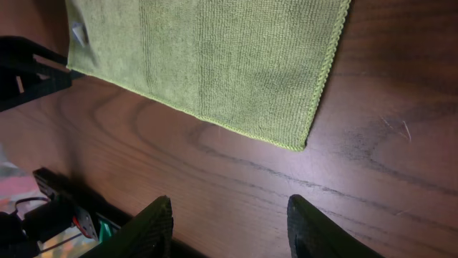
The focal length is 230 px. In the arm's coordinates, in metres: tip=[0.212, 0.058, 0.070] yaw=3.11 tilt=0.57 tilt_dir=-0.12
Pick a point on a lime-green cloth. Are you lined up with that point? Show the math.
Lime-green cloth: pixel (227, 59)
Going straight down, the gripper lands at: (293, 140)
Offset right in the picture ≈ -0.056 m
Offset up in the picture ≈ 0.050 m
Picture right, in the arm's axes = (cos(yaw), sin(yaw)) = (cos(3.11), sin(3.11)) = (-1.000, 0.032)
Picture up, in the arm's axes = (-sin(yaw), cos(yaw)) = (-0.032, -1.000)
Move = offset right · picture right + offset up · picture up = -0.056 · (-1.000, 0.032) + 0.050 · (-0.032, -1.000) = (0.054, -0.052) m
Goal = tip + move = (0.212, 0.058) + (0.054, -0.052) = (0.266, 0.006) m
Distance to move = √(0.054² + (-0.052)²) = 0.075 m
Lined up (within 0.02 m)? 0.075 ≥ 0.02, so no
